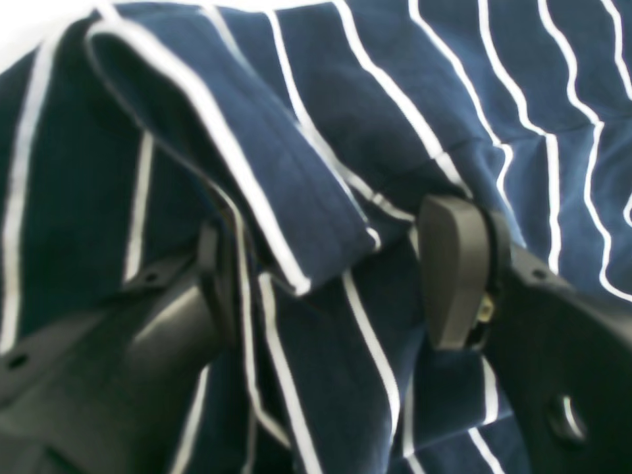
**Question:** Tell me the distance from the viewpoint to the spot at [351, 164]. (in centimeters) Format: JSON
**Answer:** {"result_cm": 10.1}

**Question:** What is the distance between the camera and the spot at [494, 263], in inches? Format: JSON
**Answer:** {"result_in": 3.1}

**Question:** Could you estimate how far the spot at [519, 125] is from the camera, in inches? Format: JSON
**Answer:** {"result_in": 5.1}

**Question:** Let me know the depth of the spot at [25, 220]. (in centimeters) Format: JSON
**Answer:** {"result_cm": 9.0}

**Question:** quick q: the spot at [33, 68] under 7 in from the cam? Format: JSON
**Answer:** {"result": true}

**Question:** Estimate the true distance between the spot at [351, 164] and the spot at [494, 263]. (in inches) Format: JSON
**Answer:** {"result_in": 1.8}

